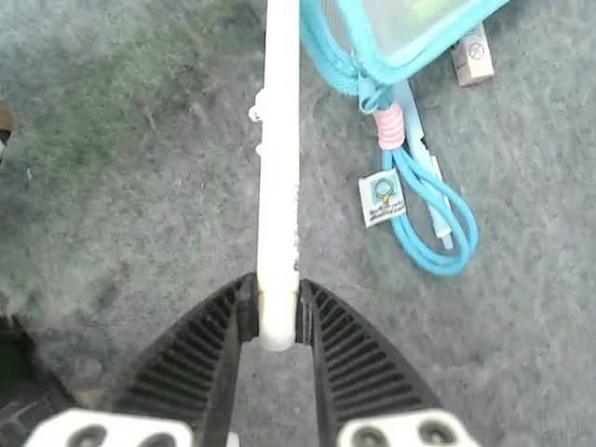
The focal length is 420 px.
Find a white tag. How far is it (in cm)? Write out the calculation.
Location: (382, 195)
Endpoints: (376, 173), (386, 219)
Apparent size = √((386 − 376)² + (219 − 173)²) = 47 px
Physical size ≈ 2.9 cm
Distance from the camera = focal length × physical size / apparent size = 420 × 2.9 / 47 = 25.9 cm
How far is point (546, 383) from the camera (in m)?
0.278
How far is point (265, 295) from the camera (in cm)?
12.9
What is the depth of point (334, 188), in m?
0.256
